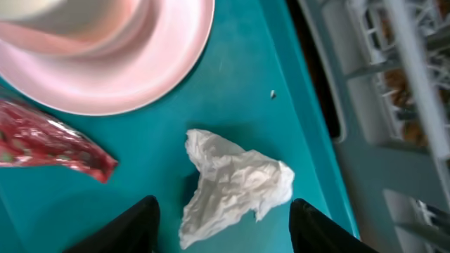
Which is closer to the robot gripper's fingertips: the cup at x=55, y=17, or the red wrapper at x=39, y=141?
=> The red wrapper
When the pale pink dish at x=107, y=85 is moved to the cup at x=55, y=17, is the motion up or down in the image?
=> Up
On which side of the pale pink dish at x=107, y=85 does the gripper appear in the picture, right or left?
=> Right
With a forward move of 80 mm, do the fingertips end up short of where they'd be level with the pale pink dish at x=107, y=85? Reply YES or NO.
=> YES
